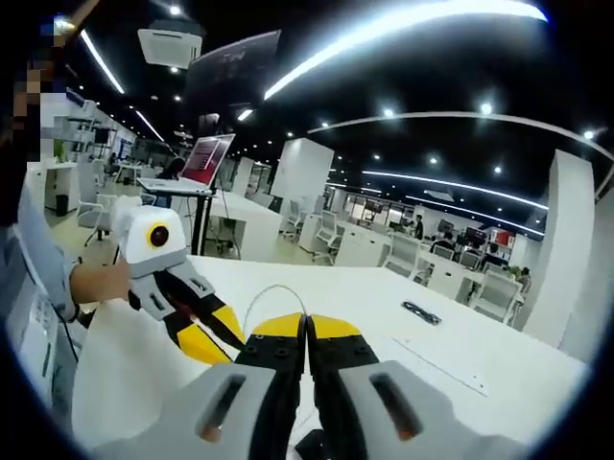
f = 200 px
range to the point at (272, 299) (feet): 1.5
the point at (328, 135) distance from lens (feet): 15.3
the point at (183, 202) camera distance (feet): 5.6
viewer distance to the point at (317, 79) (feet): 8.4
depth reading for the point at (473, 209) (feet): 13.7
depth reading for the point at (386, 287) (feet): 2.6
